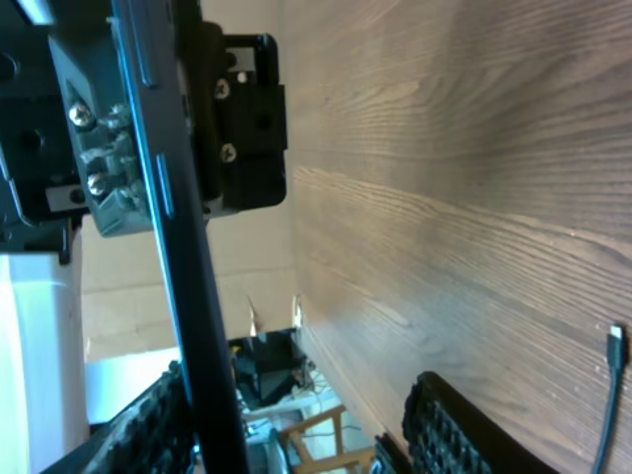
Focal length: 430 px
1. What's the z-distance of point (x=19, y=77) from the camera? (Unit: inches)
Maybe 5.0 inches.
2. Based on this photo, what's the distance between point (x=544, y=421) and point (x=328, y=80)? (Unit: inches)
It comes to 21.3 inches.
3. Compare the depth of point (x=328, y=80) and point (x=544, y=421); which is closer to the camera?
Point (x=544, y=421) is in front.
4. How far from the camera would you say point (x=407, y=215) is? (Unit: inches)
Estimated at 19.8 inches.
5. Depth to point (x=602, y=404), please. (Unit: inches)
I'd say 11.7 inches.
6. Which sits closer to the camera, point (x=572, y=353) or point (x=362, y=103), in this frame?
Point (x=572, y=353) is closer to the camera.
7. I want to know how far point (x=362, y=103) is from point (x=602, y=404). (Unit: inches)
They're about 16.9 inches apart.
